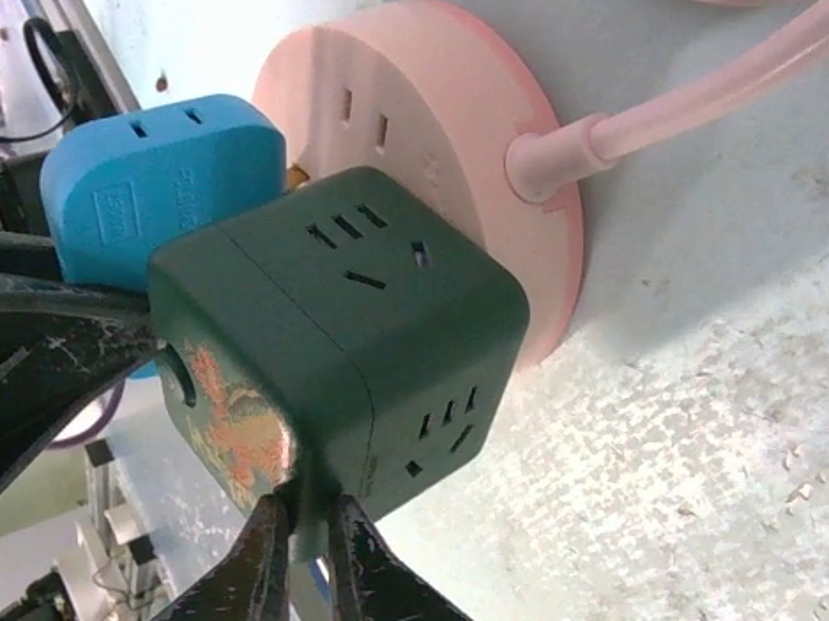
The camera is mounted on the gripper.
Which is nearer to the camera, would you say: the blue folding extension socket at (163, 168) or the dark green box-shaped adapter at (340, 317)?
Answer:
dark green box-shaped adapter
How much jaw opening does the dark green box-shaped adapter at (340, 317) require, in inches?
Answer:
3.2
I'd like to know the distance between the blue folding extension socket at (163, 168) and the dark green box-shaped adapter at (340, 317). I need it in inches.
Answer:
2.2
